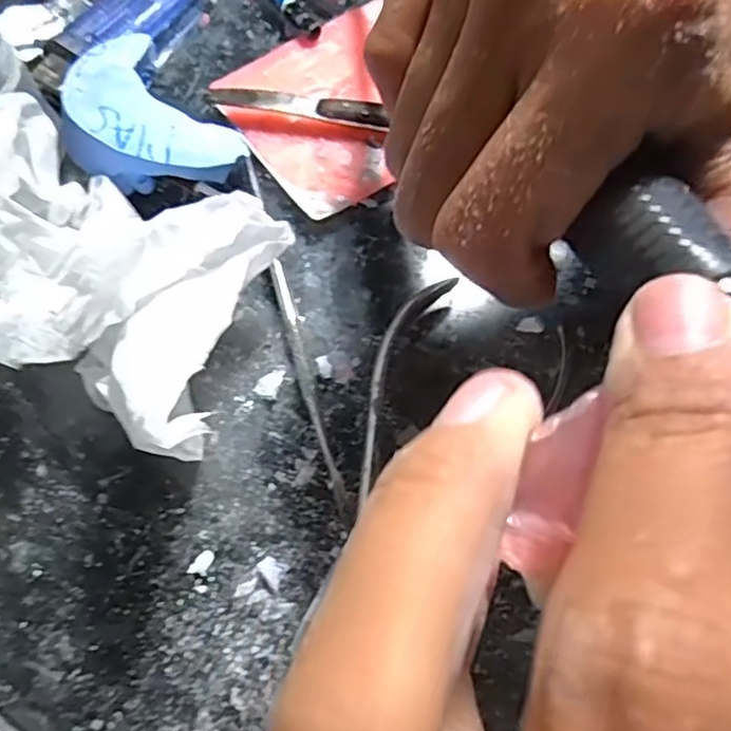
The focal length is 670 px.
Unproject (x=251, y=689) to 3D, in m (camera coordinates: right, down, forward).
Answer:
(-0.031, 0.087, 0.177)

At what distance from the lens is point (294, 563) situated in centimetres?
19.0

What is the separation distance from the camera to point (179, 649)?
0.589 ft

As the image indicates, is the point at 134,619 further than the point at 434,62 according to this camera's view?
Yes

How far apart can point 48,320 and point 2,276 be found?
0.075 ft

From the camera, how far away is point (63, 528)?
19.0 cm

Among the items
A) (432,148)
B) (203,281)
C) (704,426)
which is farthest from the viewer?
(203,281)

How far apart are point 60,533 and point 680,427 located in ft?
0.582

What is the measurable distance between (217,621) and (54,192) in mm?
138

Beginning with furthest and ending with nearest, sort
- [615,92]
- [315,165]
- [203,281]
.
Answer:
[315,165] > [203,281] > [615,92]

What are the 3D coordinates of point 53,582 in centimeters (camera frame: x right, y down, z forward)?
(-9.0, 6.3, 18.5)

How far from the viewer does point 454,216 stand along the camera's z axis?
0.390ft

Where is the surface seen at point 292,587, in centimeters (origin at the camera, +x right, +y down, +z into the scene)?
(-2.1, 6.3, 18.7)

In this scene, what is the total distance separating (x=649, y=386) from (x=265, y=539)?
0.468 feet

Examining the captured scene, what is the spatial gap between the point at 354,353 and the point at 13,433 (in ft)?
0.362

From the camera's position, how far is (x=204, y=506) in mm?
195

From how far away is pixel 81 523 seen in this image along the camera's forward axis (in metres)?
0.191

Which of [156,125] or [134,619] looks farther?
[156,125]

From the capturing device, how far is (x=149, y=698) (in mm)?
176

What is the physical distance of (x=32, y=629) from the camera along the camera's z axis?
0.589ft

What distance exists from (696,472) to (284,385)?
0.156 m

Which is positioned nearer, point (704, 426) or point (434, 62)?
point (704, 426)

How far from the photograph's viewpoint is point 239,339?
216mm
